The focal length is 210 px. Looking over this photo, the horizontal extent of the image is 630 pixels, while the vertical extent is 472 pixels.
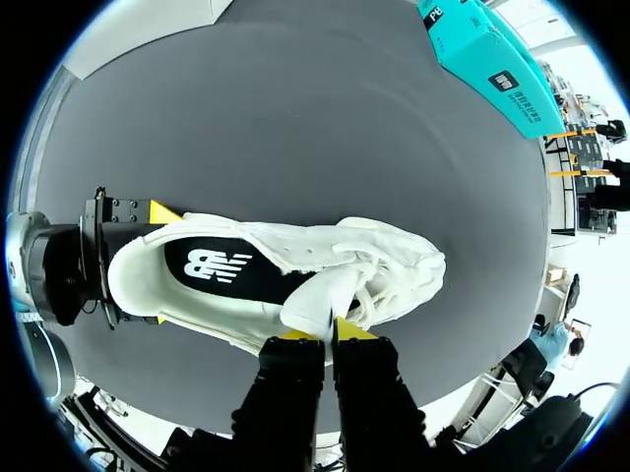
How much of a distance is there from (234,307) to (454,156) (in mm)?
340

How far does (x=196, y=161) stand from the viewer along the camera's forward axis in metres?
0.17

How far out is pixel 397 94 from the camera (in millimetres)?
219

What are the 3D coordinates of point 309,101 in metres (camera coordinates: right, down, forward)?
(-0.023, -0.158, 0.193)

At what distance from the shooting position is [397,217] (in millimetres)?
233

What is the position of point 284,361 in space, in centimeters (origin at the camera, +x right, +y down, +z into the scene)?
(-1.9, 5.1, 7.6)

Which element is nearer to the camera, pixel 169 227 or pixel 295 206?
pixel 169 227

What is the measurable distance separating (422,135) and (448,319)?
28.3 centimetres

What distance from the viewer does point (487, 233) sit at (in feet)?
0.94

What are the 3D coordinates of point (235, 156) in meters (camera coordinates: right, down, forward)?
(-0.095, -0.087, 0.182)

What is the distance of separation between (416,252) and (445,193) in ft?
0.44

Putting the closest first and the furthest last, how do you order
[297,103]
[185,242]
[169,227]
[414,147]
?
[169,227] < [185,242] < [297,103] < [414,147]

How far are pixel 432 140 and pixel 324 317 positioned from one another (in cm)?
26.9

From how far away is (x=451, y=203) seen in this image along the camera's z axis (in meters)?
0.26

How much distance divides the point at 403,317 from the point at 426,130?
0.26 metres

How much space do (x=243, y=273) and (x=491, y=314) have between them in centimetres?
46.9

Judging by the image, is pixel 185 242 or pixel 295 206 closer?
pixel 185 242

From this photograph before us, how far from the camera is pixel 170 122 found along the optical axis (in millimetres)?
153

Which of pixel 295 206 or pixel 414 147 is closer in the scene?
pixel 295 206

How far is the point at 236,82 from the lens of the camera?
0.550 ft

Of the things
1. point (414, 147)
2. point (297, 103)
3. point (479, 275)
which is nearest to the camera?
point (297, 103)

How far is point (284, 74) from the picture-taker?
18.1cm

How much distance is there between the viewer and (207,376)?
0.631ft
